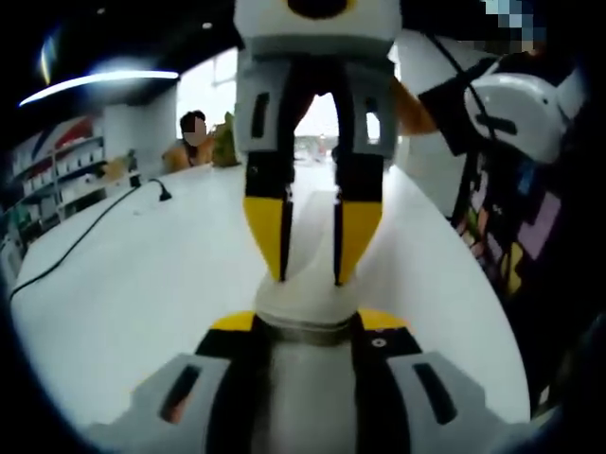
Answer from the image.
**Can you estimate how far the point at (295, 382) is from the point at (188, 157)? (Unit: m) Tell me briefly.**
About 1.436 m apart.

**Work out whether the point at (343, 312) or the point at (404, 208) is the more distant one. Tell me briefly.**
Farther: the point at (404, 208)

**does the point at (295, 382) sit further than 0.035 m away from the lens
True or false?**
true

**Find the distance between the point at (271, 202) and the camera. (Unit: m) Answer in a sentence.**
The camera is 0.094 m from the point at (271, 202).

